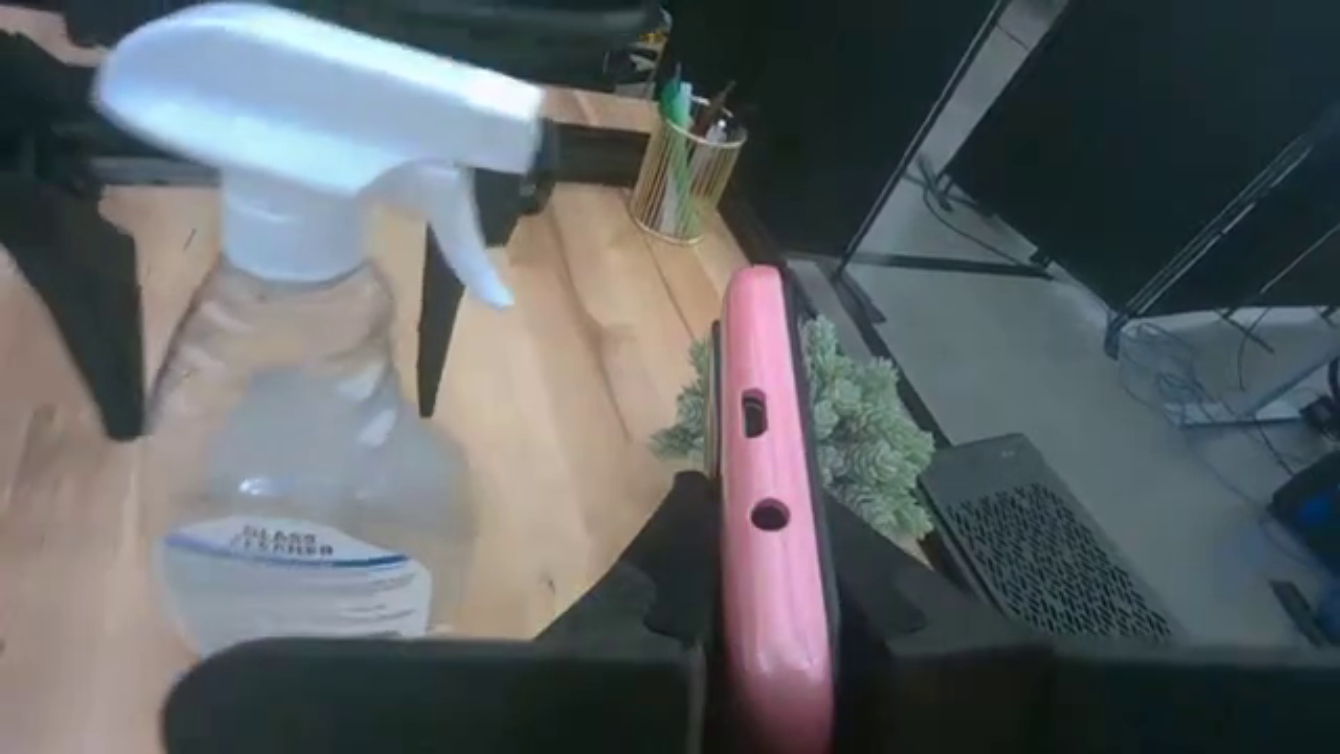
Does a leftward nudge carry the plant away from the centre or toward the centre of the image?
toward the centre
Would the plant be cut away before the middle if you cropped the photo bit by bit from its right side?
yes
If a push sent the pink phone sliding toward the bottle near (331, 143), which direction would it head from the camera's viewpoint, left or right?
left
Cropping in from just one edge, from which edge, top or bottom, would the bottle near (331, 143) survive longer than the pink phone?
bottom
Were both items moved onto the same ray from the camera without changing their distances, which would be the occluder, the plant or the pink phone?
the pink phone
Ranked by vertical place in the image, with rank 1 nearest the top edge, which of the bottle near (331, 143) or the pink phone has the lower-numbered rank?
the bottle
